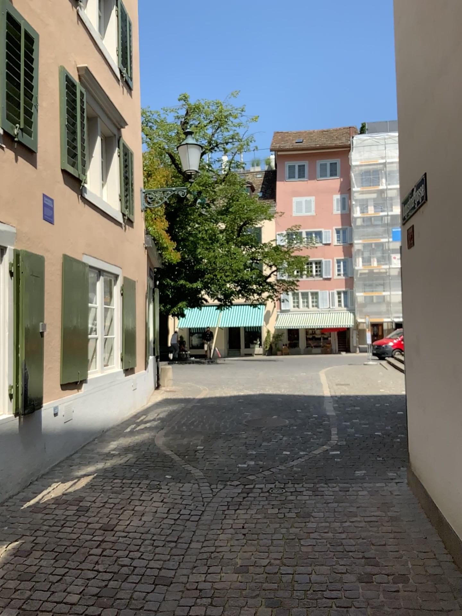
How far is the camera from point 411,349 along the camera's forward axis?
13.2ft

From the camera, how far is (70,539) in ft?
12.2

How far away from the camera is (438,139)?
3379 mm

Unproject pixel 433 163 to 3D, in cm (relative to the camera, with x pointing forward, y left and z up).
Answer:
(349, -136, 96)

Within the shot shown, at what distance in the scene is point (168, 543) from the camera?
3.65 metres

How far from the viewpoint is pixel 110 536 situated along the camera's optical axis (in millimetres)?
3760

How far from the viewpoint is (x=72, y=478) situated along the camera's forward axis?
4.93 m

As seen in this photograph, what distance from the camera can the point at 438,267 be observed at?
369cm

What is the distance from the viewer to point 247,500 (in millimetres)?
4402

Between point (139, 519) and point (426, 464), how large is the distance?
2227mm

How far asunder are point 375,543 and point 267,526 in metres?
0.80

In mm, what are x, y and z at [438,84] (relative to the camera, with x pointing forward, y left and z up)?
(3285, -1311, 1413)

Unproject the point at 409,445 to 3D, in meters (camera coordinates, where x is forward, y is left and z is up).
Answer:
(4.13, -1.42, -1.11)

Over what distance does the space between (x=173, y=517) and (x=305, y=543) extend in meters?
1.12

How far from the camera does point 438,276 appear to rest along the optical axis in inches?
146
